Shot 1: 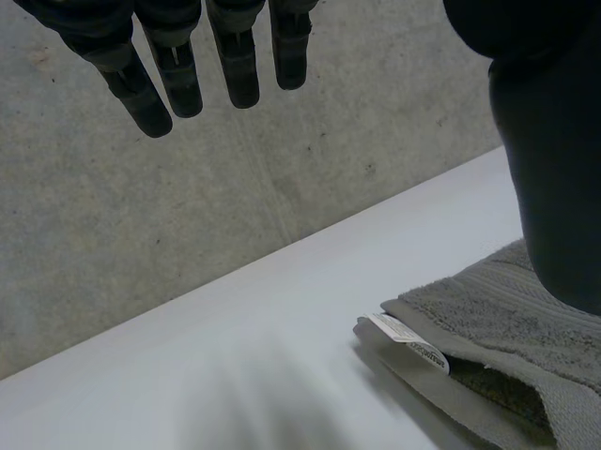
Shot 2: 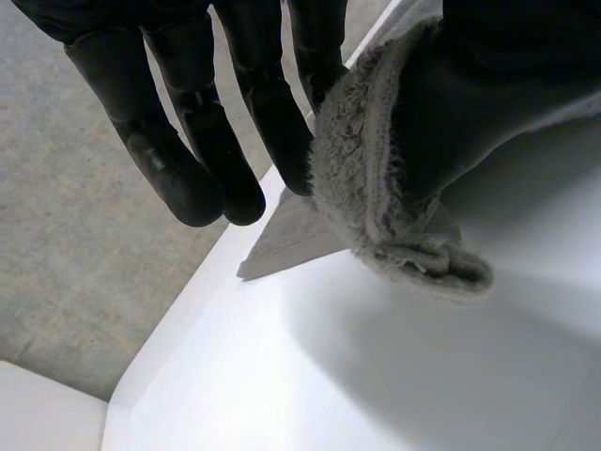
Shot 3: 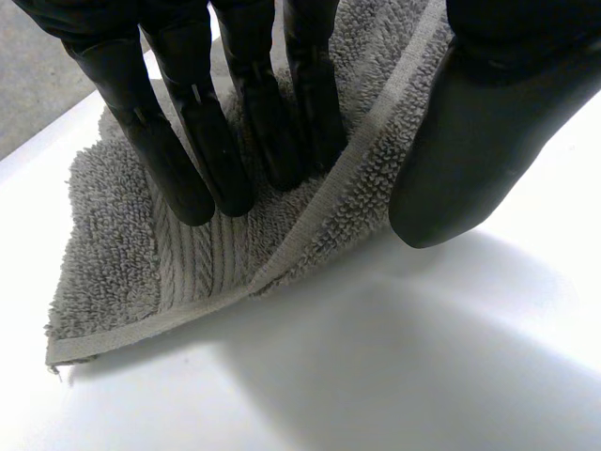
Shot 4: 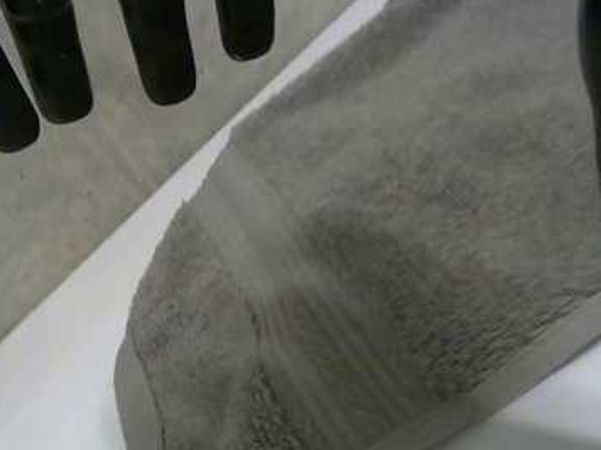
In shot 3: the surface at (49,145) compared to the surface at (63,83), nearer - The surface at (49,145)
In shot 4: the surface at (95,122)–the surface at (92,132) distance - 0.009 metres
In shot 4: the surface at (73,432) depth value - 0.311 metres
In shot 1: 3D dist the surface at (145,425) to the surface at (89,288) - 0.323 metres
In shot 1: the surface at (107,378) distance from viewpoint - 0.431 metres
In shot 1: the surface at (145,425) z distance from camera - 0.328 metres
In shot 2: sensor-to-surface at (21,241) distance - 0.509 metres
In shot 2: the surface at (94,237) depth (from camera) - 0.544 metres
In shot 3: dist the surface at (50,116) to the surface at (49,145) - 0.127 metres
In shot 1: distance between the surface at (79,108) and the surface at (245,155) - 0.257 metres
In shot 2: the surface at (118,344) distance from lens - 0.575 metres
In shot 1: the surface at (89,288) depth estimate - 0.575 metres
